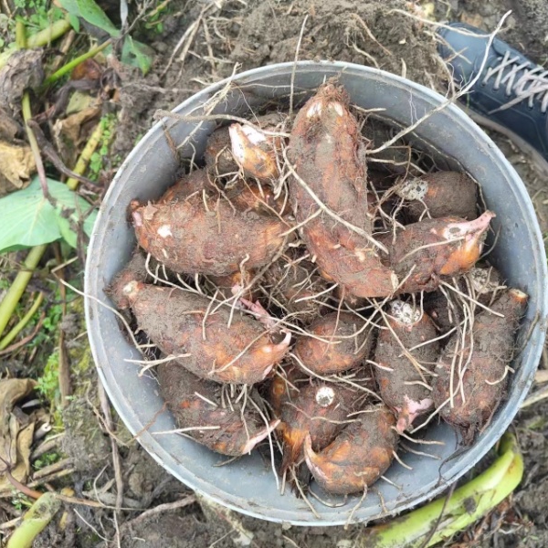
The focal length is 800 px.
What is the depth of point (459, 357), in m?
0.850
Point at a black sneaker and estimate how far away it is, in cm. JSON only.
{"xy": [517, 98], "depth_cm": 101.0}
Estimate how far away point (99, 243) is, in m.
0.855
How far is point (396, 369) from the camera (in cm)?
87.1
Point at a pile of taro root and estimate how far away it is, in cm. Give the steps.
Location: (320, 297)
Edges: (133, 202), (499, 403)
Size in pixels = √((499 - 133)² + (403 - 202)²) = 418 px
Real size ≈ 45.3 cm
Distance from the camera = focal length · real size / size in pixels = 800 · 45.3 / 418 = 86.7 cm
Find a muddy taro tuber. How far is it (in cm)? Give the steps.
Location: (337, 193)
Edges: (315, 94), (357, 295)
Size in pixels = √((357 - 315)² + (295 - 94)²) = 205 px
Real size ≈ 20.7 cm
Distance from the camera = focal length · real size / size in pixels = 800 · 20.7 / 205 = 80.8 cm
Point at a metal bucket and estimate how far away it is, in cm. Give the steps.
Location: (162, 171)
Edges: (154, 456), (465, 116)
Size in pixels = √((465 - 154)² + (456 - 116)²) = 461 px
Real size ≈ 49.9 cm
Distance from the camera = focal length · real size / size in pixels = 800 · 49.9 / 461 = 86.6 cm
